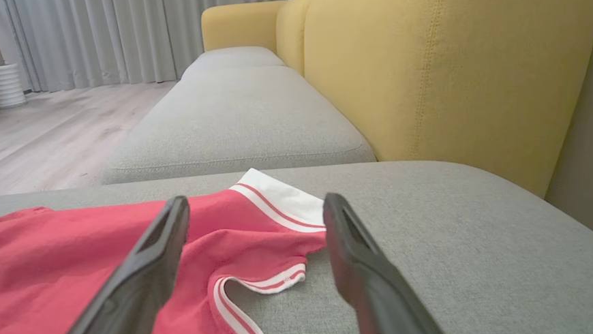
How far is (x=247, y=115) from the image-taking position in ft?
2.557

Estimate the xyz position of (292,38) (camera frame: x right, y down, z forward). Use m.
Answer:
(-0.024, -0.706, 1.883)

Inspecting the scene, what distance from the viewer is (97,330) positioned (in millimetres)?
61

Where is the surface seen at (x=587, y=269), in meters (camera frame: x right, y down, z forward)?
(0.242, 0.086, 0.300)

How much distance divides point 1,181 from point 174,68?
2.580 metres

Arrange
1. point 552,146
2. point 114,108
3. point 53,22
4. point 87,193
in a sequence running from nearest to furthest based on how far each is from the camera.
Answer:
point 87,193
point 552,146
point 114,108
point 53,22

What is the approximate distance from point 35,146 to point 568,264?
227.2cm

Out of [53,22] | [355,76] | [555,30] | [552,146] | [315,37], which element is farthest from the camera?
[53,22]

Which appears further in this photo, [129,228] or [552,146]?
[552,146]

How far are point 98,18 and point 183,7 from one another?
90.7 cm

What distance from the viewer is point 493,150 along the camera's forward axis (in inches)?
25.49

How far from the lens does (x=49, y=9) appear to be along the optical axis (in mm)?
3214

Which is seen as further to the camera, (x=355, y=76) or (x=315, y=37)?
(x=315, y=37)

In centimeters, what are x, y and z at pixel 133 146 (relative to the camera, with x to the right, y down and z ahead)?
(-33.8, -4.4, 66.3)

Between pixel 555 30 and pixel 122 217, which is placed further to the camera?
pixel 555 30

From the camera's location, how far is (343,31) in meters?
0.978

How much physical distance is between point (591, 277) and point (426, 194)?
162mm

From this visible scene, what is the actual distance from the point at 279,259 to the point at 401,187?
21.3 centimetres

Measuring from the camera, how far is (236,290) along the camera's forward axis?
10.12 inches

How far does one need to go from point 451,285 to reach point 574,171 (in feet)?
1.794

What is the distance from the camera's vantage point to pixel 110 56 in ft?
11.491

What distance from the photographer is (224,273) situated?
0.257 metres

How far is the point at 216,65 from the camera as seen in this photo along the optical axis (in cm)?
176.7
